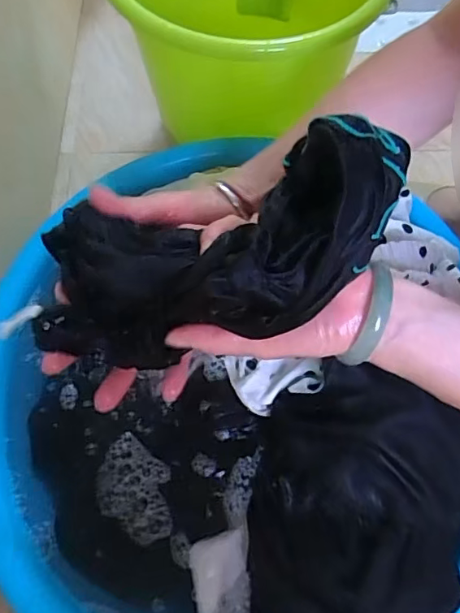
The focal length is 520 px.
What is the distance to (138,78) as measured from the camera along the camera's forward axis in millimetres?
816

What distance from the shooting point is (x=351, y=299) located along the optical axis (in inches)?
12.19

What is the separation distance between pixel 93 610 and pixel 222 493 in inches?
4.93

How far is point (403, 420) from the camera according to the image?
42.7cm

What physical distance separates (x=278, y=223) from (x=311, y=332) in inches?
2.73

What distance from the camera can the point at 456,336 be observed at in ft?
0.98

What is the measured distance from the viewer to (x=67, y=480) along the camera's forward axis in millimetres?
487

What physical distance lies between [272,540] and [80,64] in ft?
2.35

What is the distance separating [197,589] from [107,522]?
0.09 m

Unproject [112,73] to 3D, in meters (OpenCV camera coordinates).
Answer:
(-0.189, -0.384, 0.809)

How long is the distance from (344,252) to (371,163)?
0.168 feet

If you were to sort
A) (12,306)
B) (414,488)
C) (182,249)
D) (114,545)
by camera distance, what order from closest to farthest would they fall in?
(182,249) < (414,488) < (114,545) < (12,306)

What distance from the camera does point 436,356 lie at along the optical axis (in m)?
0.30

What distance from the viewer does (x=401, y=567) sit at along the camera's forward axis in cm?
40.2

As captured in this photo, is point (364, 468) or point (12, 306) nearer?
point (364, 468)

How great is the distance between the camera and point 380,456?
0.42 meters

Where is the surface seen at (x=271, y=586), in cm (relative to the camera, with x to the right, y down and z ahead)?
(3.4, 20.5, 43.3)

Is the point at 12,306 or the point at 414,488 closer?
the point at 414,488

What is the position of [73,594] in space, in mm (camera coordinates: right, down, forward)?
(-118, 216, 457)

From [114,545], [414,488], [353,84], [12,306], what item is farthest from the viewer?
[12,306]

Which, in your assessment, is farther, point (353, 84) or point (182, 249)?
point (353, 84)

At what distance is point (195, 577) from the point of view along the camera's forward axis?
1.524ft

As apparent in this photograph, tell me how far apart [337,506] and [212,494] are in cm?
11.2
